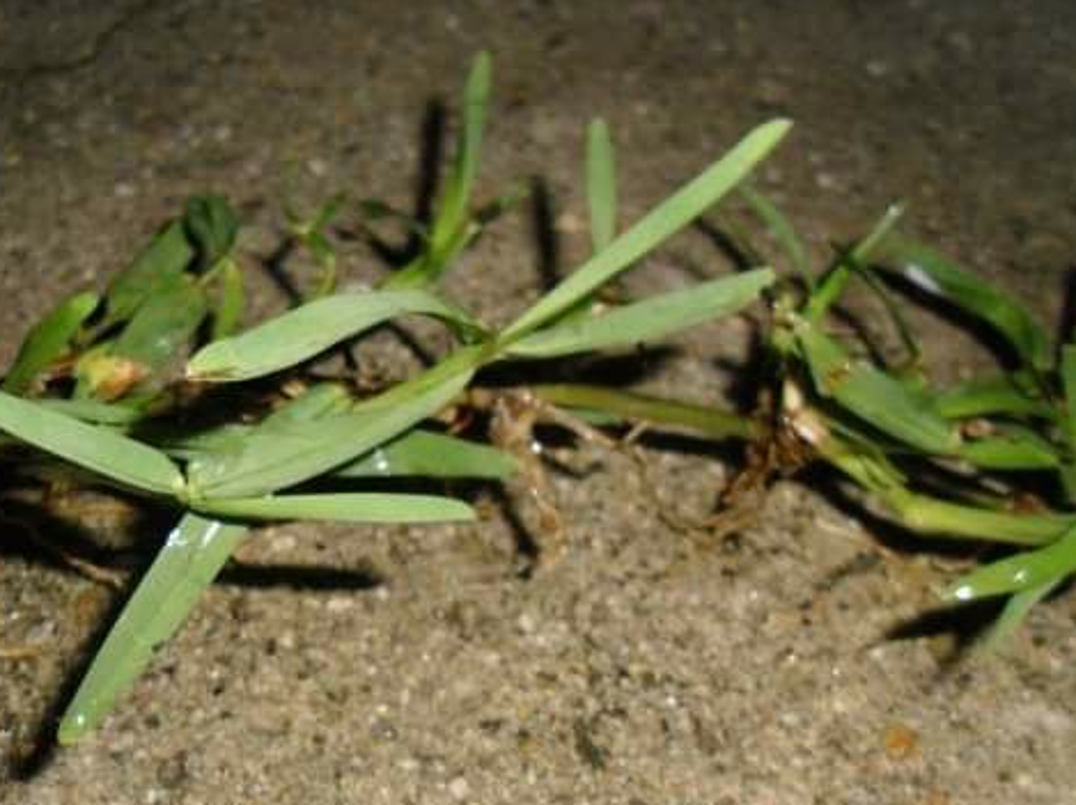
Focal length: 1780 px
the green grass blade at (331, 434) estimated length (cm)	3.8
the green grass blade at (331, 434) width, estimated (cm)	0.6
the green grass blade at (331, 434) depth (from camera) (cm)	21.0
